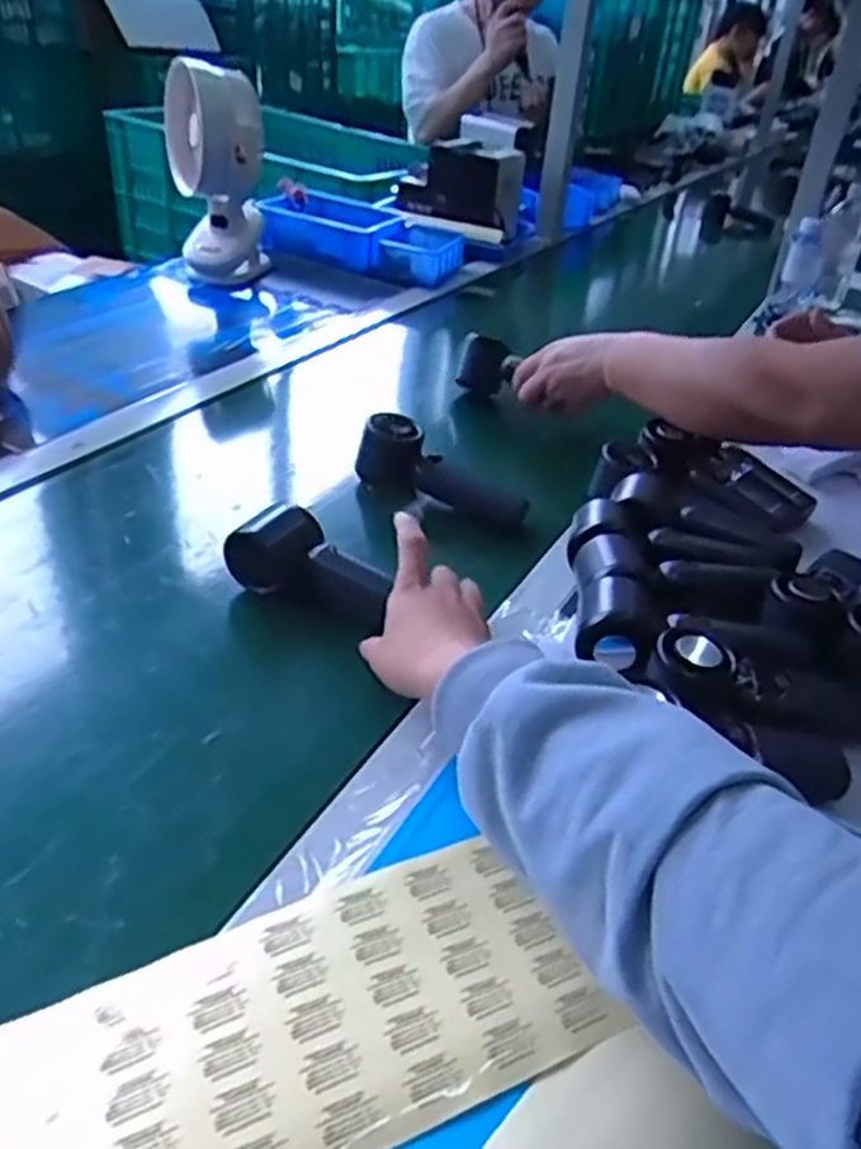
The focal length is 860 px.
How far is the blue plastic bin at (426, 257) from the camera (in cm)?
132.0
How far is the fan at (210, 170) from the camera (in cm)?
115.2
